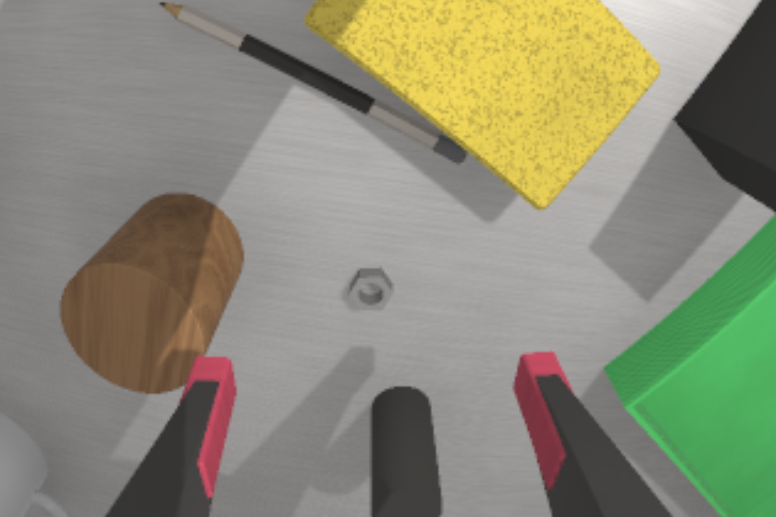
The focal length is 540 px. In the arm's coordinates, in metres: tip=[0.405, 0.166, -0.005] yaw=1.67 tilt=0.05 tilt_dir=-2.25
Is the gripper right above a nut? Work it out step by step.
Nut: pixel (375, 299)
Going straight down, the gripper lands at: (374, 228)
Offset right in the picture ≈ 0.001 m
Offset up in the picture ≈ -0.030 m
Picture right, in the arm's axes = (cos(yaw), sin(yaw)) = (cos(1.67), sin(1.67)) = (-0.099, 0.995)
Picture up, in the arm's axes = (-sin(yaw), cos(yaw)) = (-0.995, -0.099)
Move = offset right · picture right + offset up · picture up = 0.001 · (-0.099, 0.995) + (-0.030) · (-0.995, -0.099) = (0.030, 0.004) m
New position = tip + move = (0.405, 0.166) + (0.030, 0.004) = (0.435, 0.170) m
Distance to move = √(0.030² + 0.004²) = 0.030 m
Lined up (within 0.02 m)? 0.030 ≥ 0.02, so no
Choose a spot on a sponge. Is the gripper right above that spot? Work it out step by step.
Sponge: pixel (484, 35)
Going straight down, the gripper lands at: (374, 228)
Offset right in the picture ≈ 0.034 m
Offset up in the picture ≈ 0.081 m
Picture right, in the arm's axes = (cos(yaw), sin(yaw)) = (cos(1.67), sin(1.67)) = (-0.099, 0.995)
Picture up, in the arm's axes = (-sin(yaw), cos(yaw)) = (-0.995, -0.099)
Move = offset right · picture right + offset up · picture up = 0.034 · (-0.099, 0.995) + 0.081 · (-0.995, -0.099) = (-0.084, 0.026) m
New position = tip + move = (0.405, 0.166) + (-0.084, 0.026) = (0.321, 0.192) m
Distance to move = √((-0.084)² + 0.026²) = 0.088 m
Lined up (within 0.02 m)? 0.088 ≥ 0.02, so no
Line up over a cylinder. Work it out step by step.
Cylinder: pixel (153, 294)
Going straight down, the gripper lands at: (374, 228)
Offset right in the picture ≈ -0.069 m
Offset up in the picture ≈ 0.006 m, ignoring height (the point only appears below the landing spot because of the viewpoint)
Picture right, in the arm's axes = (cos(yaw), sin(yaw)) = (cos(1.67), sin(1.67)) = (-0.099, 0.995)
Picture up, in the arm's axes = (-sin(yaw), cos(yaw)) = (-0.995, -0.099)
Move = offset right · picture right + offset up · picture up = -0.069 · (-0.099, 0.995) + 0.006 · (-0.995, -0.099) = (0.001, -0.069) m
New position = tip + move = (0.405, 0.166) + (0.001, -0.069) = (0.406, 0.097) m
Distance to move = √(0.001² + (-0.069)²) = 0.069 m
Lined up before moving (within 0.02 m)? 0.069 ≥ 0.02, so no
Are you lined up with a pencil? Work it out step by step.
Pencil: pixel (316, 80)
Going straight down, the gripper lands at: (374, 228)
Offset right in the picture ≈ -0.021 m
Offset up in the picture ≈ 0.062 m
Picture right, in the arm's axes = (cos(yaw), sin(yaw)) = (cos(1.67), sin(1.67)) = (-0.099, 0.995)
Picture up, in the arm's axes = (-sin(yaw), cos(yaw)) = (-0.995, -0.099)
Move = offset right · picture right + offset up · picture up = -0.021 · (-0.099, 0.995) + 0.062 · (-0.995, -0.099) = (-0.060, -0.027) m
New position = tip + move = (0.405, 0.166) + (-0.060, -0.027) = (0.345, 0.139) m
Distance to move = √((-0.060)² + (-0.027)²) = 0.066 m
Lined up (within 0.02 m)? 0.066 ≥ 0.02, so no
